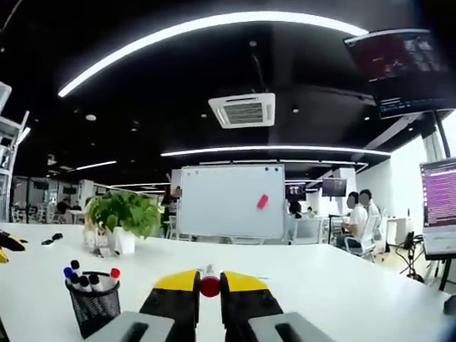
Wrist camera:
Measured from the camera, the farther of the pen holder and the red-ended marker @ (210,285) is the pen holder.
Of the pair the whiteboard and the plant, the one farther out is the whiteboard.
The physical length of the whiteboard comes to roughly 88.4 centimetres.
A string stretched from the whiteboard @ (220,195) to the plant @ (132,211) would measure 89.2 centimetres.
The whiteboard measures 58.5 centimetres across.
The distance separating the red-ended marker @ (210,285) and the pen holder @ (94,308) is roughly 18.8 centimetres.
